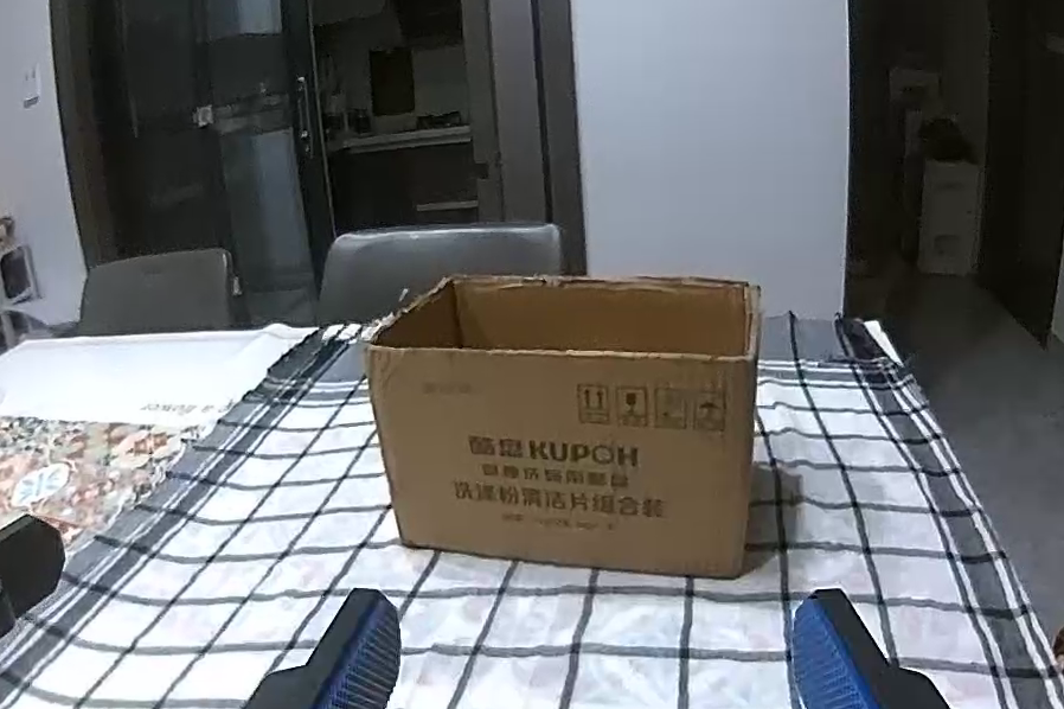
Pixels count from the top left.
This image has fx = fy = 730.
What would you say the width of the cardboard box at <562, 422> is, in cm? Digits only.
23.0
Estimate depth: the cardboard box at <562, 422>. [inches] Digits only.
16.4
